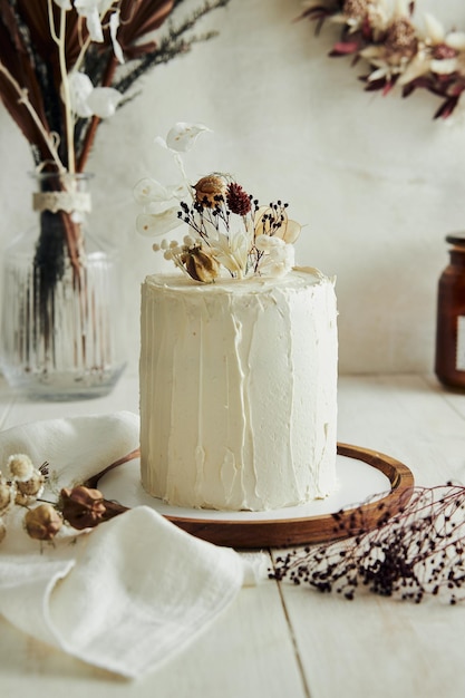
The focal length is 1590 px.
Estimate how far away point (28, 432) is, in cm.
117.2
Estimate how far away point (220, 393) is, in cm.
105.7
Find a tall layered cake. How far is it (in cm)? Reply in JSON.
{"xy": [232, 351], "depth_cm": 105.3}
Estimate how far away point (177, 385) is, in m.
1.069
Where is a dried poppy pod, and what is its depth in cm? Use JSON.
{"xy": [83, 506], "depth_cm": 101.3}
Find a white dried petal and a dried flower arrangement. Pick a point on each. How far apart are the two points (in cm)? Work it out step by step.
White dried petal: pixel (184, 136), depth: about 109.0 cm
Dried flower arrangement: pixel (214, 222), depth: about 109.7 cm
Difference across the image: about 6.2 cm
Depth difference = 109.7 - 109.0 = 0.7 cm
Total distance = sqrt(difference across the image^2 + depth difference^2) = sqrt(6.2^2 + 0.7^2) = 6.2 cm
